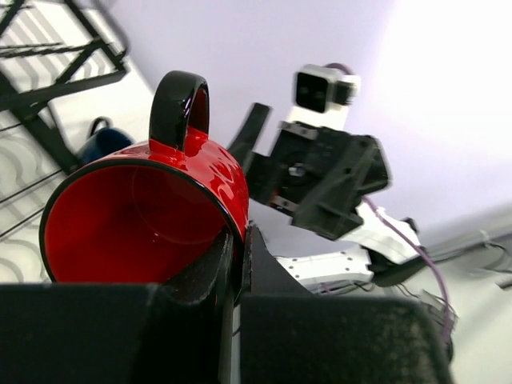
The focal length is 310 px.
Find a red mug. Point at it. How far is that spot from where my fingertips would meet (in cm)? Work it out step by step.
Where the fingertips would meet: pixel (242, 231), depth ≈ 14.9 cm
Red mug: pixel (139, 212), depth ≈ 17.6 cm
Ahead = object depth - fingertip depth = 17.6 - 14.9 = 2.7 cm
Right of the fingertips ≈ -5.9 cm
Down from the fingertips ≈ -0.7 cm
Total distance = sqrt(ahead^2 + right^2 + down^2) = sqrt(2.7^2 + (-5.9)^2 + (-0.7)^2) = 6.5 cm
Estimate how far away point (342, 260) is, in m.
0.620
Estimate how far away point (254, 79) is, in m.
0.805
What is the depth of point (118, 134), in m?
0.567
